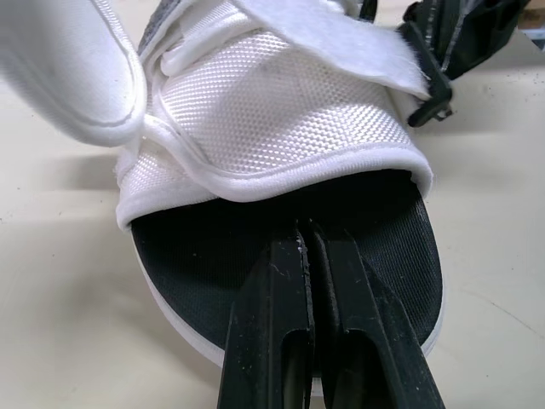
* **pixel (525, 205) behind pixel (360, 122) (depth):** 2.0 inches
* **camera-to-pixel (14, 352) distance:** 4.2 inches
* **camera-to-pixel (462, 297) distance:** 4.3 inches
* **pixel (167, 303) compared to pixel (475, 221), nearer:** pixel (167, 303)
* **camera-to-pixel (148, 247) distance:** 4.2 inches
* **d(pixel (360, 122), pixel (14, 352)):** 5.0 inches
